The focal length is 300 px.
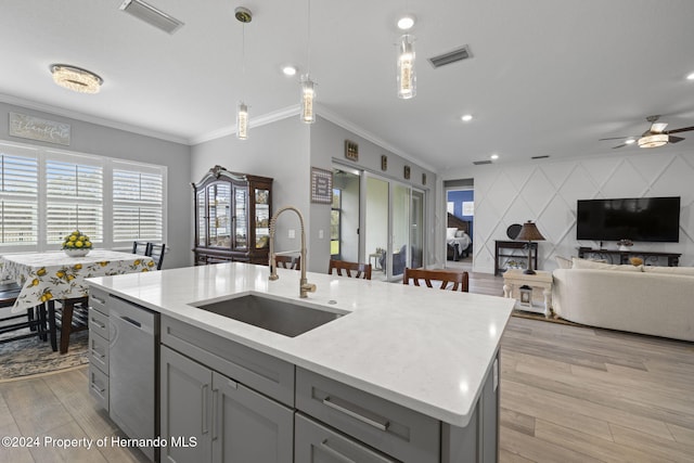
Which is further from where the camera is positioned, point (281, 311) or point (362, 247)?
point (362, 247)

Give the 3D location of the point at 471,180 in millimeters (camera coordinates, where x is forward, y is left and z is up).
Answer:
(7855, -3278, 1346)

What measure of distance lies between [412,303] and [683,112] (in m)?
4.97

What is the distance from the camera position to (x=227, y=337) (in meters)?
1.05

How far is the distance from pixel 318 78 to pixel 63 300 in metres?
3.13

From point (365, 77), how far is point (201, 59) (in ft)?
5.00

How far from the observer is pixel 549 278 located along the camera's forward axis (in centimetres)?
382

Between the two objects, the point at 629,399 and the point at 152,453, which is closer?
the point at 152,453

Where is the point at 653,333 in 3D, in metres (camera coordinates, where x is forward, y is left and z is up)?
(3.14, -3.23, -1.08)

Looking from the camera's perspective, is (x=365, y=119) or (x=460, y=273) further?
(x=365, y=119)

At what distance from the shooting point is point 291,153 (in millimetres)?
3859

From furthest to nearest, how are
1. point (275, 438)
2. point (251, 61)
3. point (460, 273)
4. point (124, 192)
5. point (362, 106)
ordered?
point (124, 192), point (362, 106), point (251, 61), point (460, 273), point (275, 438)

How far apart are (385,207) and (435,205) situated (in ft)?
9.12

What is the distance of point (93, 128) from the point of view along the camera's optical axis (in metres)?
4.20

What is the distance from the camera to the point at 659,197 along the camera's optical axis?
5.64 m

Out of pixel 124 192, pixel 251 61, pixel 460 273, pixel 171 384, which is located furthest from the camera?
pixel 124 192

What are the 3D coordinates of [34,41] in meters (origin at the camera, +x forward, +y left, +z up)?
(2.41, 2.54, 1.54)

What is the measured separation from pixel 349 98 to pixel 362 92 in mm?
208

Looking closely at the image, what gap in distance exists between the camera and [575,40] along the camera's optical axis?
7.72ft

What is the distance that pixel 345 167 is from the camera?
443cm

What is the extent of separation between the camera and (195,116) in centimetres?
412

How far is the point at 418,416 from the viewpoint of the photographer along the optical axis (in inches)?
26.6

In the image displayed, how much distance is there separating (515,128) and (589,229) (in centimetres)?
326
